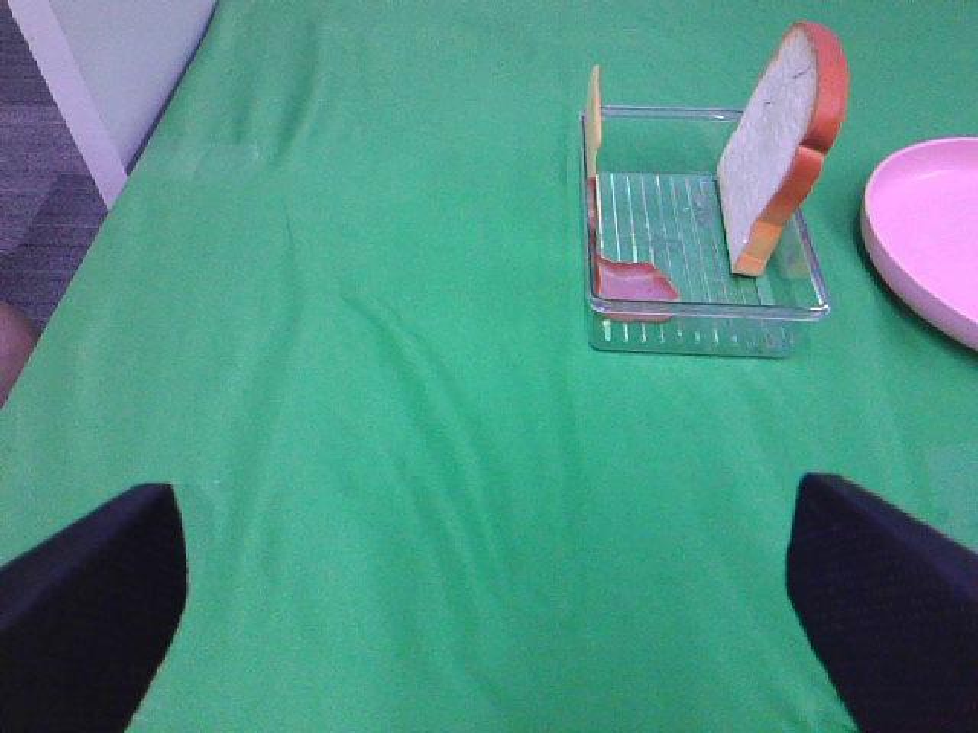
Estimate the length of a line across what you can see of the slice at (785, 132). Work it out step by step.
Actual size ≈ 13.9 cm
Opposite edges: (728, 248), (835, 35)
Apparent size = √((835 - 728)² + (248 - 35)²) = 238 px
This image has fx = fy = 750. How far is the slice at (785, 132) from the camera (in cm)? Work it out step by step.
Distance = focal length × actual size / apparent size = 750 × 13.9 / 238 = 43.8 cm
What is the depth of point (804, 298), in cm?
45.7
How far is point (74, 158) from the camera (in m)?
1.570
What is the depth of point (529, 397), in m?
0.436
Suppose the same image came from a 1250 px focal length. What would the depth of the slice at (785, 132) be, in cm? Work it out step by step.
Distance = focal length × actual size / apparent size = 1250 × 13.9 / 238 = 73.0 cm
